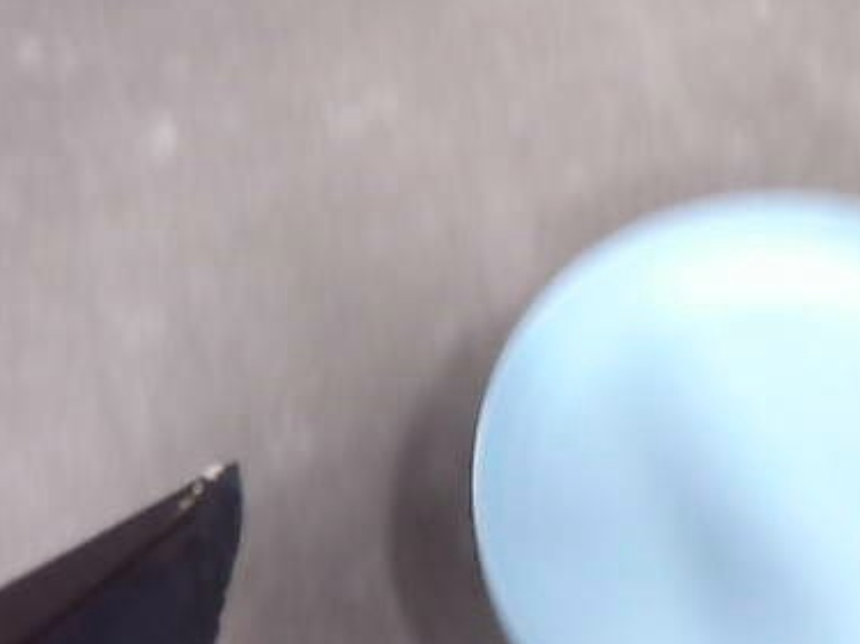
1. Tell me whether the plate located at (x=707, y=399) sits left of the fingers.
No
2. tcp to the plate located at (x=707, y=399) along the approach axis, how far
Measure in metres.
0.191 m
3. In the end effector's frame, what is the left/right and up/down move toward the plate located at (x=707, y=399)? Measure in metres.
Right 0.047 m / down 0.082 m
